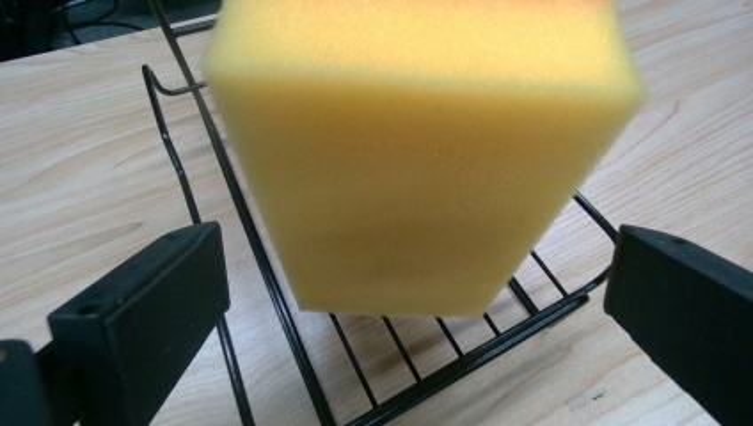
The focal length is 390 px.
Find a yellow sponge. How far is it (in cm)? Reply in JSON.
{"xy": [427, 116], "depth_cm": 6.2}
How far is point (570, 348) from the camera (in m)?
0.177
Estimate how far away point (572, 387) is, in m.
0.168
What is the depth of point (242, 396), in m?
0.163
